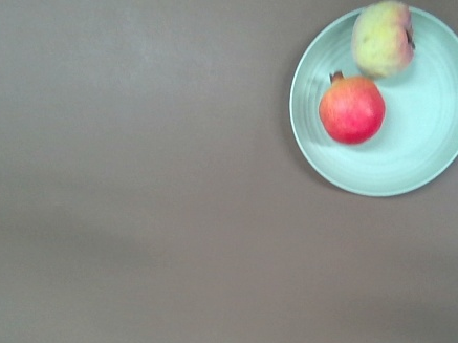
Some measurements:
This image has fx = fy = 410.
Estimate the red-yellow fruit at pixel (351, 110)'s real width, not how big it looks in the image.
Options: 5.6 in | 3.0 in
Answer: 3.0 in
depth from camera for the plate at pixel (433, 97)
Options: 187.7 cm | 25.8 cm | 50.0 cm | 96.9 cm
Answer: 50.0 cm
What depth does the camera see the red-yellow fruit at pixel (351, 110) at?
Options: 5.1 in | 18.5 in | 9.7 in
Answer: 18.5 in
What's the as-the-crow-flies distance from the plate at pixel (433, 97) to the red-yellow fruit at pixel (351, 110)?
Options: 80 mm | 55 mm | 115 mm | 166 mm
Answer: 115 mm
